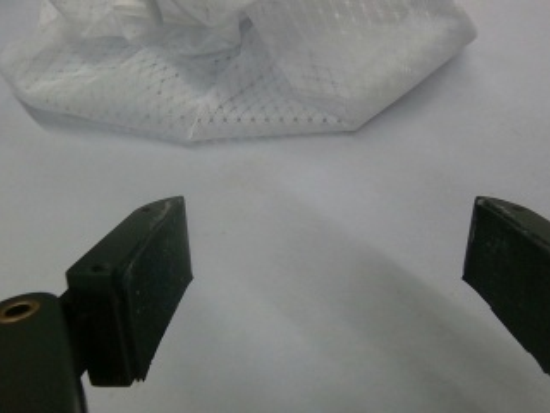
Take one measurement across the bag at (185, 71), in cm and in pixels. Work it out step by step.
True size: about 22.9 cm
Edge pixels: (0, 71), (433, 71)
Size in pixels = 433 - 0 = 433 px
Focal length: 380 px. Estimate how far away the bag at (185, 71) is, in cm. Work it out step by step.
Distance = focal length * true size / size in pixels = 380 * 22.9 / 433 = 20.1 cm
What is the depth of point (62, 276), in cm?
16.3
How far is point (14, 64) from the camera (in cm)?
20.1
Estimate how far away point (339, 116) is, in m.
0.174
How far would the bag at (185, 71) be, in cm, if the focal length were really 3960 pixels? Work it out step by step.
Distance = focal length * true size / size in pixels = 3960 * 22.9 / 433 = 209.4 cm
